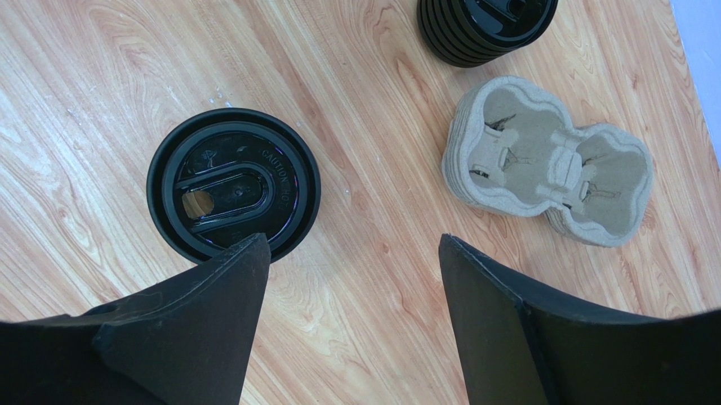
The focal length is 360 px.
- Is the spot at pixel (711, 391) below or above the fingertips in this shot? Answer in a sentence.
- In the shot, the spot at pixel (711, 391) is below the fingertips.
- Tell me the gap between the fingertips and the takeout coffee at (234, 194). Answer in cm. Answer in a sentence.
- From the end effector fingertips to the takeout coffee at (234, 194) it is 7.4 centimeters.
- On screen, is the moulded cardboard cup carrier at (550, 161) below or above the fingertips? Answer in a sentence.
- In the photo, the moulded cardboard cup carrier at (550, 161) is above the fingertips.
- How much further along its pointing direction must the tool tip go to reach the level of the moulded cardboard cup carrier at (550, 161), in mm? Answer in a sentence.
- Measured along the approach axis, the fingertips are short of the moulded cardboard cup carrier at (550, 161) by 139 millimeters.
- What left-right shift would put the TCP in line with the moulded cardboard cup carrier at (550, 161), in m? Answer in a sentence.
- To line the gripper up with the moulded cardboard cup carrier at (550, 161), it needs to move 0.165 meters right.
